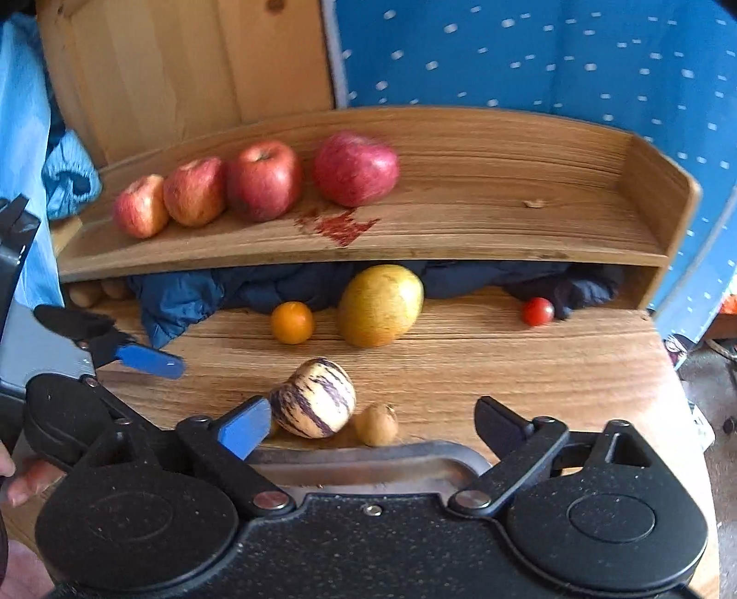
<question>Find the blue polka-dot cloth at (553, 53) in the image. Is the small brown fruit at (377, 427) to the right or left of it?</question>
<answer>left</answer>
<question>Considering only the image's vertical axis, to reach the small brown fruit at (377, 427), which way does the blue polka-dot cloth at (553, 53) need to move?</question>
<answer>down</answer>
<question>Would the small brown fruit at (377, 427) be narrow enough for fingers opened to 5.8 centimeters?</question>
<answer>yes</answer>
